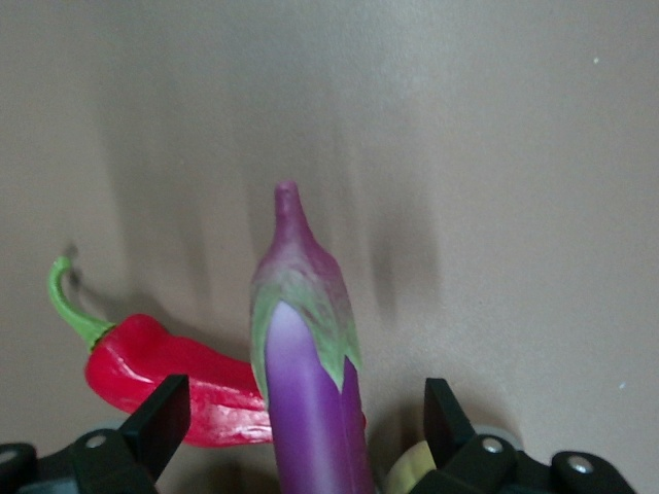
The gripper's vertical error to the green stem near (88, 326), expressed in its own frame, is 2 centimetres up.
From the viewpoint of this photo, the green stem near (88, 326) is 19 centimetres away.
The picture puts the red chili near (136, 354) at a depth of 18 centimetres.
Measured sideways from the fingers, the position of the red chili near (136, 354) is 8 centimetres left.
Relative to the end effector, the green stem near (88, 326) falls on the left.
